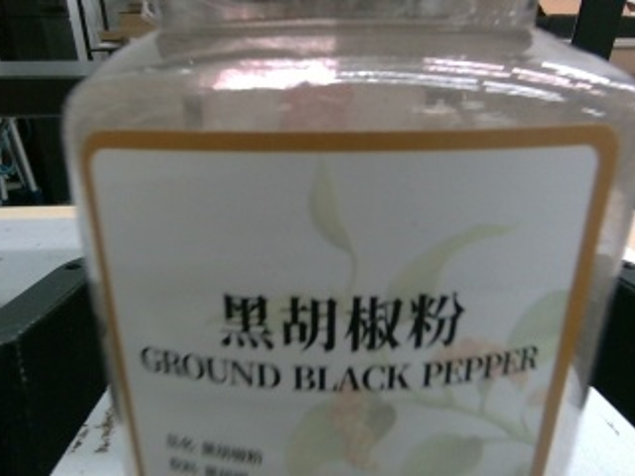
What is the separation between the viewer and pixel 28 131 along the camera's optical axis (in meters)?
2.056

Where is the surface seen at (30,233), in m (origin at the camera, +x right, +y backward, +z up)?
(-0.263, -0.383, 0.004)

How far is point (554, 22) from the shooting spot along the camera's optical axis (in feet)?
7.877

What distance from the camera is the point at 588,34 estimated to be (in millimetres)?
146

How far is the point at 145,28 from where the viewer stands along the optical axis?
2.758 metres

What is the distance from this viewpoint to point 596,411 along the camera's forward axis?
0.205 metres

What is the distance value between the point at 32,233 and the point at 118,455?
28.6 centimetres

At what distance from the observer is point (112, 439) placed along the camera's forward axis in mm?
187

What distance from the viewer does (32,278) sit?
311 mm

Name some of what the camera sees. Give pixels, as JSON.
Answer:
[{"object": "jar", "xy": [348, 246]}]

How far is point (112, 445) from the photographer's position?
0.604 ft

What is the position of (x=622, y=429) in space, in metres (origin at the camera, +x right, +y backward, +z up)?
(0.136, -0.197, -0.086)
